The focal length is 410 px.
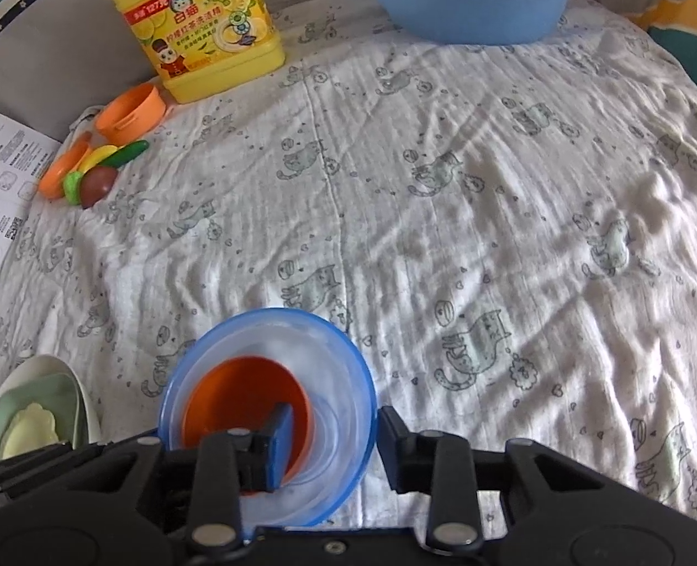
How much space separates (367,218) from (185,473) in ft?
0.694

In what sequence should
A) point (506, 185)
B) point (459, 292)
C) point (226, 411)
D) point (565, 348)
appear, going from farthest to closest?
point (506, 185) > point (459, 292) > point (565, 348) > point (226, 411)

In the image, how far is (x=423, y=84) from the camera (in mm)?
338

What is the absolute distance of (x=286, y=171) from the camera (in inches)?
12.47

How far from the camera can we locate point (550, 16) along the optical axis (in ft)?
1.017

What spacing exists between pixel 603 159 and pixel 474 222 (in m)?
0.119

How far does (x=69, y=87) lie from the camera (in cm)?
52.3

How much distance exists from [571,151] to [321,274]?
20.1 centimetres

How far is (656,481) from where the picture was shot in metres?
0.138

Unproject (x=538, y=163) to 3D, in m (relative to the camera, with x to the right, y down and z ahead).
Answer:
(0.133, -0.086, 0.258)

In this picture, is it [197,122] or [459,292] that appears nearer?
[459,292]

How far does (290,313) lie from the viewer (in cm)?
16.6

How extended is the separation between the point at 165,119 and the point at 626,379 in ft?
1.679

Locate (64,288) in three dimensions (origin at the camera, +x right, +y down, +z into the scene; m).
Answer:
(-0.270, 0.000, 0.325)

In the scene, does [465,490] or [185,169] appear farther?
[185,169]

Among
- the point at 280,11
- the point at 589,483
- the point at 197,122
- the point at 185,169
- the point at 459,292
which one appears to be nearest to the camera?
the point at 589,483

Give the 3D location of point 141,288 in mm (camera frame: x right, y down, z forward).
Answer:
(-158, 2, 286)

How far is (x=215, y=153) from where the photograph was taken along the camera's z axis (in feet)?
1.150

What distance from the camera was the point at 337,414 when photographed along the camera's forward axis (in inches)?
5.61

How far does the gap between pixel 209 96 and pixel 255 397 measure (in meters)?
0.409

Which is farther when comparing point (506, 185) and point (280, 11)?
point (280, 11)

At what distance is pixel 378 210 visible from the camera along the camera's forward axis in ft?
0.885

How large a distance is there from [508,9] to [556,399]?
1.093 ft
